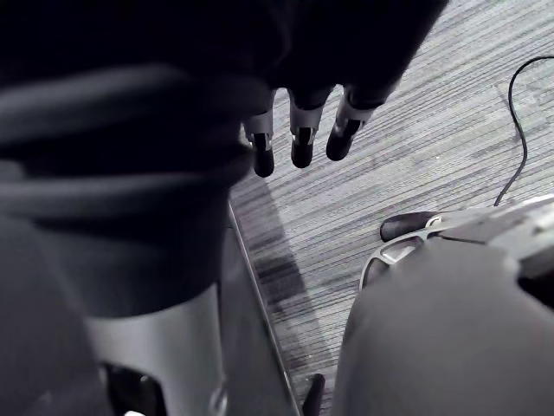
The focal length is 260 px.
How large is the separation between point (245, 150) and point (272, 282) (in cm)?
59.5

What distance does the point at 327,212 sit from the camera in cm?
60.5

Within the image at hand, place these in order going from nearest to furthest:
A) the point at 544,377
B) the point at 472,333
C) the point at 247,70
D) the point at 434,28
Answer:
the point at 247,70, the point at 544,377, the point at 472,333, the point at 434,28

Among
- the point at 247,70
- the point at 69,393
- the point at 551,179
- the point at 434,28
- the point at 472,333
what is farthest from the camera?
the point at 434,28

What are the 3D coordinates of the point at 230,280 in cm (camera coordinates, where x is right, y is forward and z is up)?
(-5.9, 39.9, -9.5)

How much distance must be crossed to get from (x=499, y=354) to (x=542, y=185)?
57.3cm

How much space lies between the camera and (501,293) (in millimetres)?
130

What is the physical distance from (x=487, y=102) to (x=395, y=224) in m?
0.308

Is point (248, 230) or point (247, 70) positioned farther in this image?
point (248, 230)

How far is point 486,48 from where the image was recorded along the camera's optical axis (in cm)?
52.9

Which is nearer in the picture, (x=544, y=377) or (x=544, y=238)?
(x=544, y=377)

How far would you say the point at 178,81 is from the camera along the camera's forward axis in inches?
1.67

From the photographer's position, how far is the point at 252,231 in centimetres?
66.0

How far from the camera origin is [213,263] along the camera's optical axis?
0.067 m

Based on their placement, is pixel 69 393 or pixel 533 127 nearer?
pixel 69 393

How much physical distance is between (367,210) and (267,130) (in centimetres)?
47.9

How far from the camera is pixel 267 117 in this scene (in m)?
0.138

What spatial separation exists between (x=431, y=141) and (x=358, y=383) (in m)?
0.557

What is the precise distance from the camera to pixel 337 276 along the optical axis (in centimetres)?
58.7

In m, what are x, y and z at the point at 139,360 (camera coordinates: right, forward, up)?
(-0.033, 0.067, -0.036)

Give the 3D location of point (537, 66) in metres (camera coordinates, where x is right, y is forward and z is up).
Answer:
(0.529, 0.496, 0.298)

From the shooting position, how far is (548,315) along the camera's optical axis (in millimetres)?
108

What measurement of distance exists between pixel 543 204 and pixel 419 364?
0.206 meters
